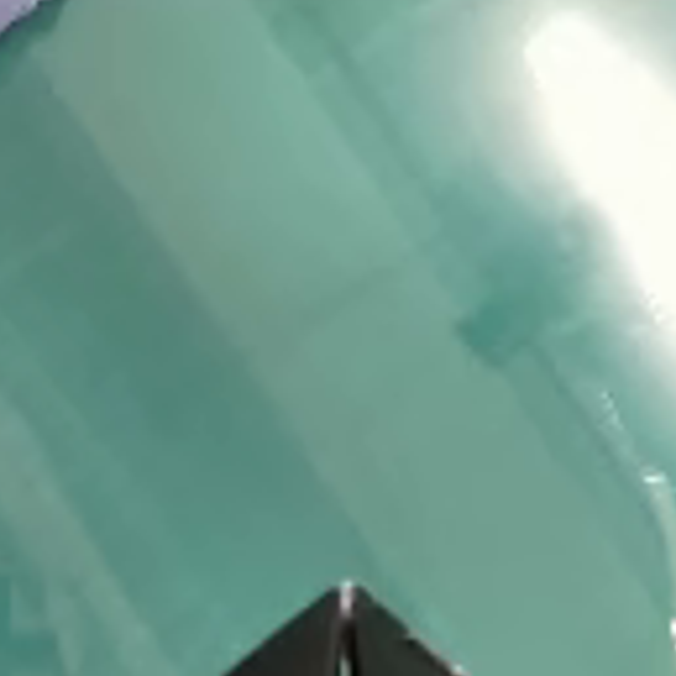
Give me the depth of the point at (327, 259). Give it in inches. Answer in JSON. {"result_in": 17.7}
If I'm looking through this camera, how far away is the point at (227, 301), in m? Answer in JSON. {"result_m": 0.436}
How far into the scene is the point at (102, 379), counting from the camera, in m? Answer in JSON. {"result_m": 0.416}
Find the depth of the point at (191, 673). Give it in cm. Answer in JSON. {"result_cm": 39.9}
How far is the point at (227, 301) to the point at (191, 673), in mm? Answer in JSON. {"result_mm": 126}
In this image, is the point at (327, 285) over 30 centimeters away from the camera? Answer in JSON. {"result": true}
